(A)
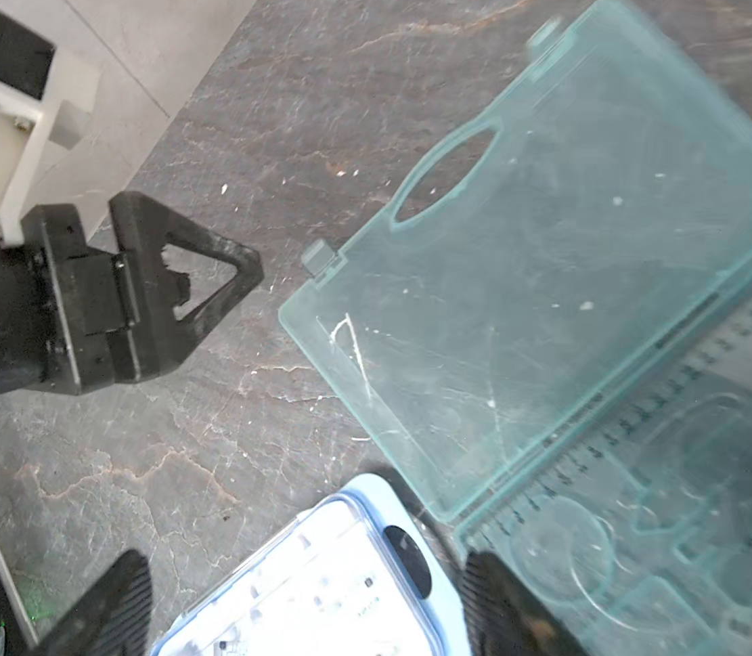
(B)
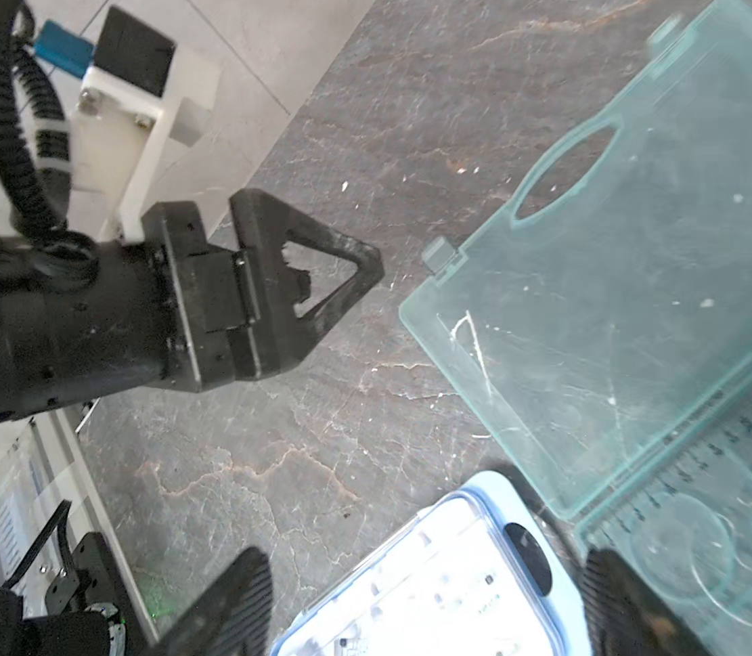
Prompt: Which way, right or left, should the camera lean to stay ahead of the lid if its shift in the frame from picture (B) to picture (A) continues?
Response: Left

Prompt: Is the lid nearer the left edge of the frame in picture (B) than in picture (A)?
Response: No

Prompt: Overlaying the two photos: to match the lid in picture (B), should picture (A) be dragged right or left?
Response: Right

